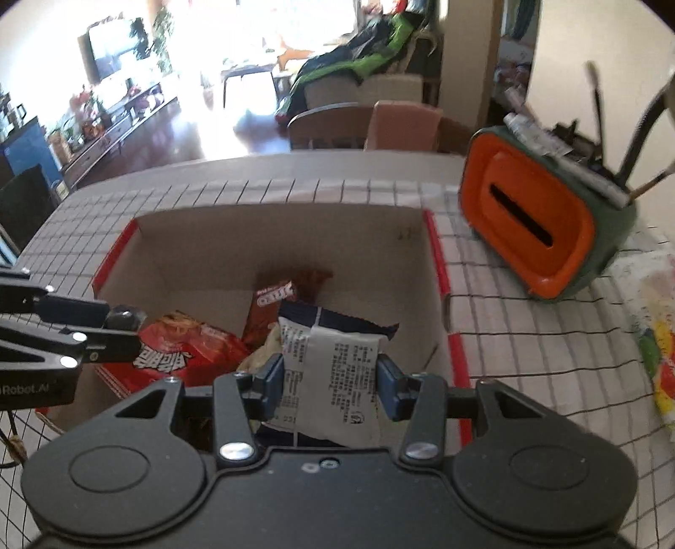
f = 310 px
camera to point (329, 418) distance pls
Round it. 13 cm
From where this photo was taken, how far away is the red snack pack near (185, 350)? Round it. 21 cm
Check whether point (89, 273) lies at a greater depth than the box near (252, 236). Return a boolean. True
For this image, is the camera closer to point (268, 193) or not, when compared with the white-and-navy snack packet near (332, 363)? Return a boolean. False
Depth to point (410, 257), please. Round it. 27 cm
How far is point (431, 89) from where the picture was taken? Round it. 156 cm
